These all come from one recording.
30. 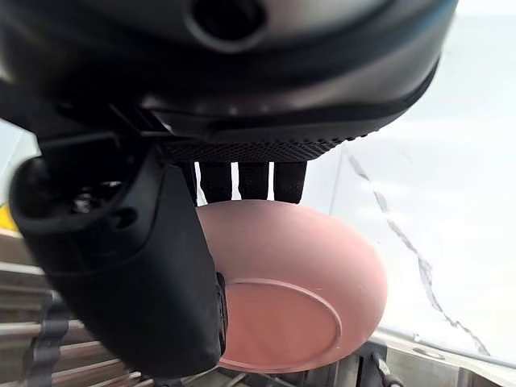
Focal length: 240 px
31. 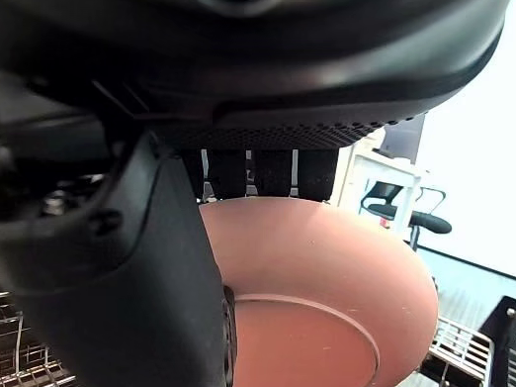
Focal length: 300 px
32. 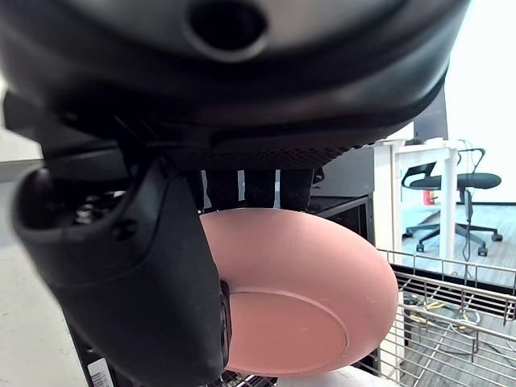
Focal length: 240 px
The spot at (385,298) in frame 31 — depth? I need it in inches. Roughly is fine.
~4 inches
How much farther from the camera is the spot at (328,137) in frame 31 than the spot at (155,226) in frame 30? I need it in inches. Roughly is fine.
1 inch
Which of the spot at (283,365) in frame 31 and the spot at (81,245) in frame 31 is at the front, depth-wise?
The spot at (81,245) in frame 31
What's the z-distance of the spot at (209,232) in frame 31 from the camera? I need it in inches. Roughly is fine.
~5 inches
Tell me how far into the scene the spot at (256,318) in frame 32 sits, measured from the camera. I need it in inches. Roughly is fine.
~5 inches
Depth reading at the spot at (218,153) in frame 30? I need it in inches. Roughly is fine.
~3 inches
